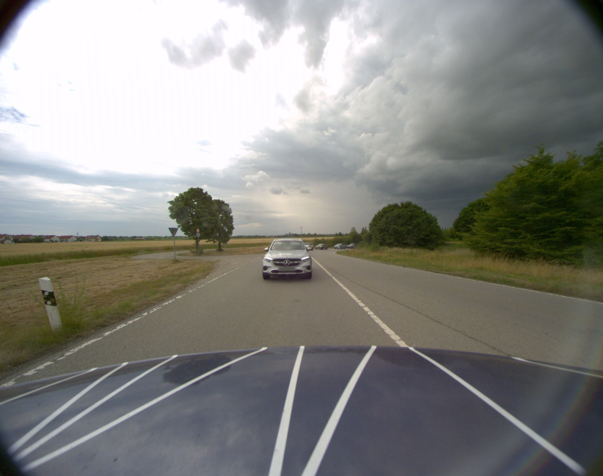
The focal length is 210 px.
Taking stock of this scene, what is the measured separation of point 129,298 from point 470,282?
39.6 ft

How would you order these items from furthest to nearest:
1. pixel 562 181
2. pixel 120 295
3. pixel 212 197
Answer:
pixel 212 197 → pixel 562 181 → pixel 120 295

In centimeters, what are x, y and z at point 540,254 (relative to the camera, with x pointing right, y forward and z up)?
(1242, 1106, -72)

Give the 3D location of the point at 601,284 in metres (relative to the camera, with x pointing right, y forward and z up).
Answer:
(9.16, 6.50, -1.35)

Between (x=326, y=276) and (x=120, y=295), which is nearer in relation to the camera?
(x=120, y=295)

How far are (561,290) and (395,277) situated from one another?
4612 millimetres

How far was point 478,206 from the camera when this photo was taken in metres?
42.2

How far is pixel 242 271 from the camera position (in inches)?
442

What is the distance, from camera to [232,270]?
39.3 ft

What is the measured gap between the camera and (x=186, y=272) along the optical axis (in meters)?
11.0

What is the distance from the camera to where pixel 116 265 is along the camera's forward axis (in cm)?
1594

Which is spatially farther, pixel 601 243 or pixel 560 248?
pixel 560 248

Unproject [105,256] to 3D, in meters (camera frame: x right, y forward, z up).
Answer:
(-22.93, 24.61, -1.89)

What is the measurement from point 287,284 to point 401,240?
25326 millimetres

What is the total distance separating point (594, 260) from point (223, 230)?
33.6m

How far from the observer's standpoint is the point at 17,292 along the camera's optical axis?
8.12 m

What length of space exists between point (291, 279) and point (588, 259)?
1324cm

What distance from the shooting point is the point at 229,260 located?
18.6 m

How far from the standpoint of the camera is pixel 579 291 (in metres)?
6.11

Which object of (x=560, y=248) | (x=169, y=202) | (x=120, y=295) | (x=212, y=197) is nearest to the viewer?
(x=120, y=295)

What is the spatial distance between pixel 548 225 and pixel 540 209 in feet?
4.68

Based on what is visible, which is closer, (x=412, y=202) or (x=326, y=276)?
(x=326, y=276)

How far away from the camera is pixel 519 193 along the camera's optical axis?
11.8 metres
